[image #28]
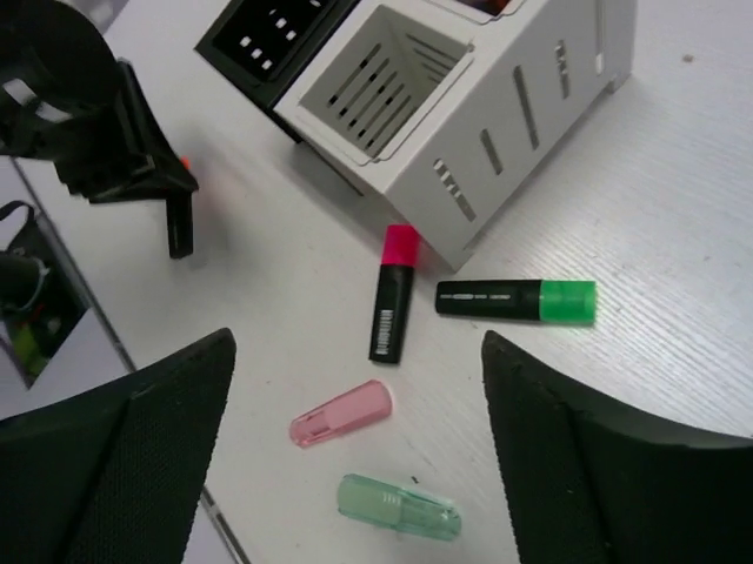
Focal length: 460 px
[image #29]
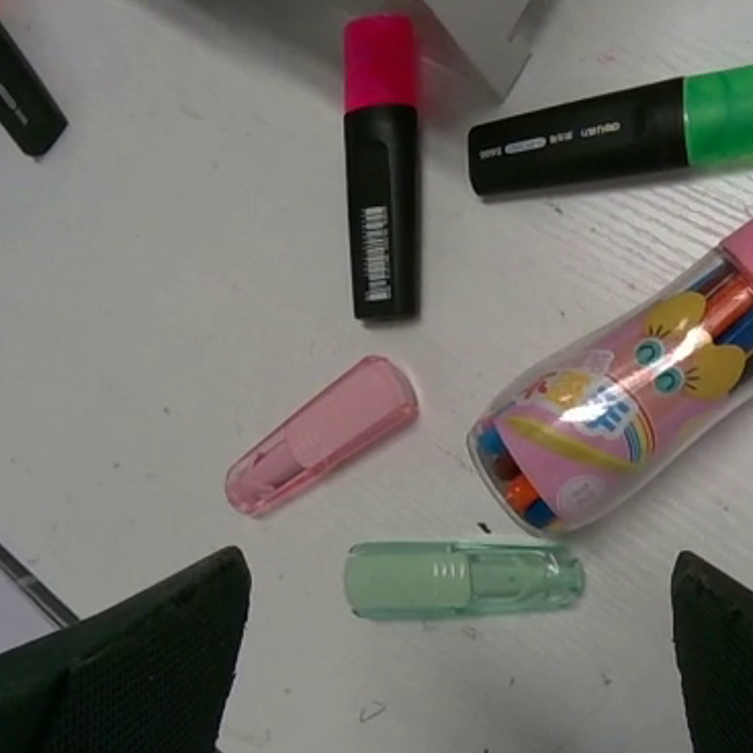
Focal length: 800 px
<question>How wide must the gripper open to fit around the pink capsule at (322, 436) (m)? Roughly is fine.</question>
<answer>0.03 m</answer>
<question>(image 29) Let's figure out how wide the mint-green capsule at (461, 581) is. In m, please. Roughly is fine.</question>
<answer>0.03 m</answer>
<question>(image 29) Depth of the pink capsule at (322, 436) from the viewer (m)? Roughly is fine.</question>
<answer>0.29 m</answer>
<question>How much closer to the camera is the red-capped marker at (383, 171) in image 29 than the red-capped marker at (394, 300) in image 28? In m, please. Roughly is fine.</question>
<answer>0.06 m</answer>
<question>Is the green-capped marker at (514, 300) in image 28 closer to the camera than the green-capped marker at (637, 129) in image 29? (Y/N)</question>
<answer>N</answer>
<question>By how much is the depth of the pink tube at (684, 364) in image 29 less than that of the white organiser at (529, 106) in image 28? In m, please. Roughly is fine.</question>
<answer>0.05 m</answer>
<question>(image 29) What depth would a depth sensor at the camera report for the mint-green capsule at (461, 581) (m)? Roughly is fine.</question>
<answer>0.27 m</answer>
